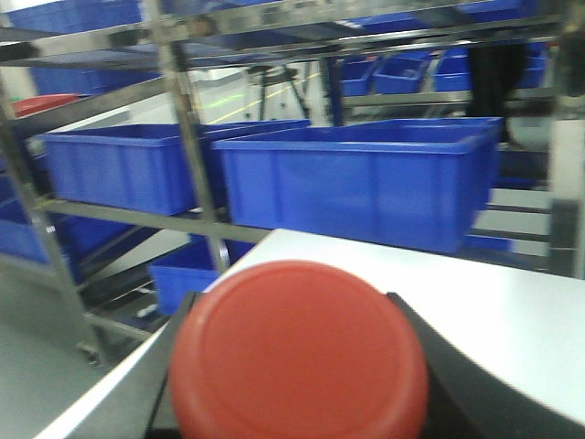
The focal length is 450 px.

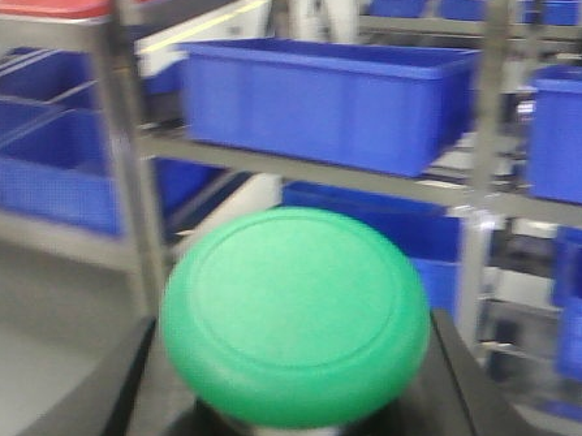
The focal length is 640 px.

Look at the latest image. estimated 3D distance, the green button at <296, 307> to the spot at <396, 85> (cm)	91.0
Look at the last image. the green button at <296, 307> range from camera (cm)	9.0
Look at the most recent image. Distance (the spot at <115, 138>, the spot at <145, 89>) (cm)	12.1
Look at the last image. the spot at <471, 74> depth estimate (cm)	108.9
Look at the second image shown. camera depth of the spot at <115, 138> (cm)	124.3
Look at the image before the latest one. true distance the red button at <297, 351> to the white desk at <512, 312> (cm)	49.8
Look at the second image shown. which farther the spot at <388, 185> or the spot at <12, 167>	spot at <12, 167>
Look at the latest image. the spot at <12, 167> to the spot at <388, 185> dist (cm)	92.6
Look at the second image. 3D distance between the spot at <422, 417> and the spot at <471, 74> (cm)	107.3
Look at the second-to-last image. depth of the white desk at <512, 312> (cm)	50.1
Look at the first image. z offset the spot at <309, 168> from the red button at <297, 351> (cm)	70.4
